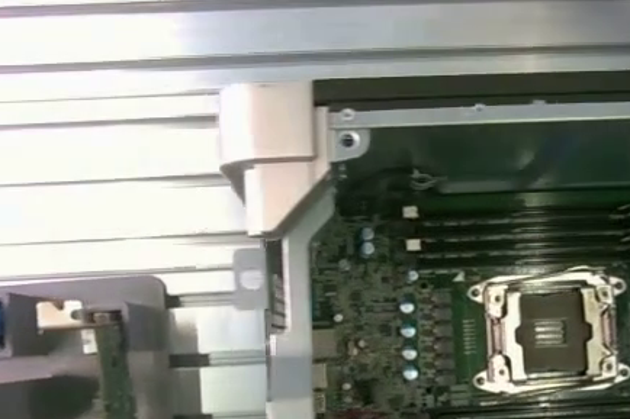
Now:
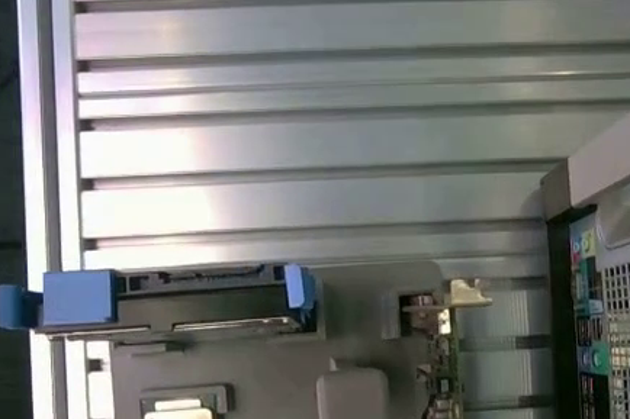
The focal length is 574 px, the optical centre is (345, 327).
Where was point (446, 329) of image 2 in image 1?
[92, 349]
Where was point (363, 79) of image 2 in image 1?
[92, 93]
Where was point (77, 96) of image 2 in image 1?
out of view
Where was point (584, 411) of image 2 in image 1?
out of view
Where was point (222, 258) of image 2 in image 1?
out of view
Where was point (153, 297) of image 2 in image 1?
out of view
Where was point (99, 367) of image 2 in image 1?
out of view
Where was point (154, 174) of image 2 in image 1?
out of view
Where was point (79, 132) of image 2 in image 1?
out of view
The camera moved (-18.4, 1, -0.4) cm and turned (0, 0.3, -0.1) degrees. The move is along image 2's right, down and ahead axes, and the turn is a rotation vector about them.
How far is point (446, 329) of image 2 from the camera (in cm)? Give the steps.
In image 1: (92, 349)
Lens distortion: small
Corrected for the turn = (92, 349) rotated by (0, -0.3, 0.1) degrees = (88, 349)
Parallax in x = 88 − 446 = -358 px
Pixels from centre = 88 − 345 = -257 px
Depth = (focal length × move right − pixels from centre × move ahead) ÷ parallax = (574 × (-18.4) − (-257) × (-0.4)) ÷ (-358) = (-10561.6 − 102.8) ÷ (-358) = -10664.4 ÷ (-358) = 29.8 cm
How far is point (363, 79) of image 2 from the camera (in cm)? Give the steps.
In image 1: (92, 93)
Lens distortion: small
Corrected for the turn = (92, 93) rotated by (0, -0.3, 0.1) degrees = (89, 92)
Parallax in x = 89 − 363 = -274 px
Pixels from centre = 89 − 345 = -256 px
Depth = (focal length × move right − pixels from centre × move ahead) ÷ parallax = (574 × (-18.4) − (-256) × (-0.4)) ÷ (-274) = (-10561.6 − 102.4) ÷ (-274) = -10664 ÷ (-274) = 38.9 cm
